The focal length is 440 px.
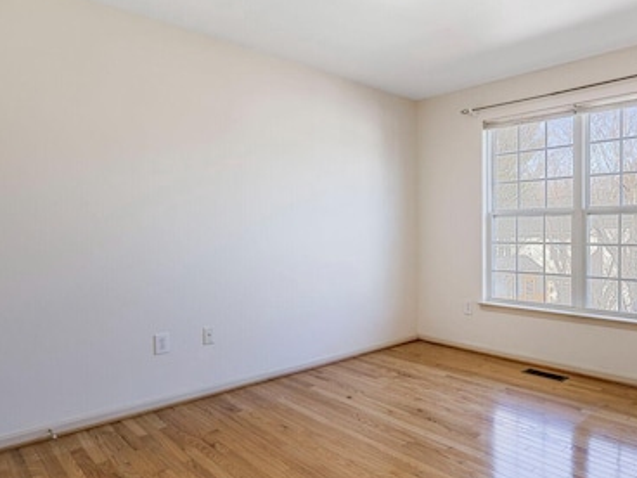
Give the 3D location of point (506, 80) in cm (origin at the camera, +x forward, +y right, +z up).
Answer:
(358, 164, 138)

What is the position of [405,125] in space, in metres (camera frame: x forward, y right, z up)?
(4.36, 0.91, 1.14)

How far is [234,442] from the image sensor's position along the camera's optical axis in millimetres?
2508

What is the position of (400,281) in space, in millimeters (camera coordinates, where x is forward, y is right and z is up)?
(4338, 854, -424)

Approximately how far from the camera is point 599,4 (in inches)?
89.4

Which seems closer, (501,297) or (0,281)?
(0,281)

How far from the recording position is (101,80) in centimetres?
288

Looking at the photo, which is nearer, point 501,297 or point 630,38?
point 630,38

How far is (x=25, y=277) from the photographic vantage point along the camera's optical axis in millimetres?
2698

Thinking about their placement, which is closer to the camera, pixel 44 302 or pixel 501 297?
pixel 44 302

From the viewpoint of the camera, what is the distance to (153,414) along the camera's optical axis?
2.99 metres

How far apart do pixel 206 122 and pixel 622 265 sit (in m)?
3.15

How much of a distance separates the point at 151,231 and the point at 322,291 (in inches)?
55.0

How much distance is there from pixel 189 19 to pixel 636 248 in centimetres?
341

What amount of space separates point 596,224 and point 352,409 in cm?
226

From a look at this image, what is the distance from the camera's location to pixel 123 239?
295 centimetres

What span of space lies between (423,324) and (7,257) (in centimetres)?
328

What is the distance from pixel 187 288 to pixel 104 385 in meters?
0.70

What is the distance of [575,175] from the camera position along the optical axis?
3.15m

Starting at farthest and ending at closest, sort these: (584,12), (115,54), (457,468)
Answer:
1. (115,54)
2. (584,12)
3. (457,468)

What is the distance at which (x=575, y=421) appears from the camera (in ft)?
7.67

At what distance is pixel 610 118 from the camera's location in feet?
9.65

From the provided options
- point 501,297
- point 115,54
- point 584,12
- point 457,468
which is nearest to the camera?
point 457,468
